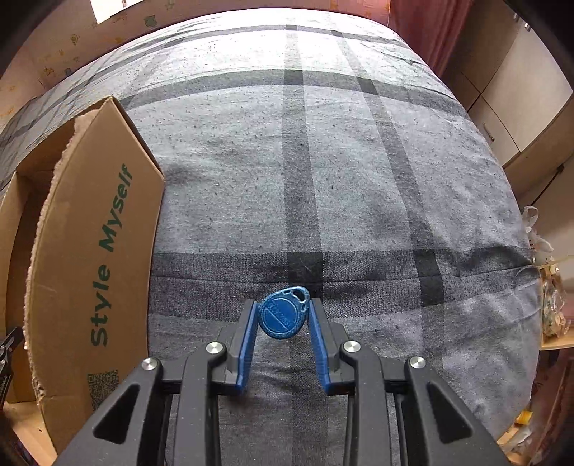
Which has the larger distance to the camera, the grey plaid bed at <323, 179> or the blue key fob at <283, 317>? grey plaid bed
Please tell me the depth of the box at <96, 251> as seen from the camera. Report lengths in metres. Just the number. 0.101
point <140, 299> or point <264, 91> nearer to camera point <140, 299>
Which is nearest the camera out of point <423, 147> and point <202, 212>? point <202, 212>
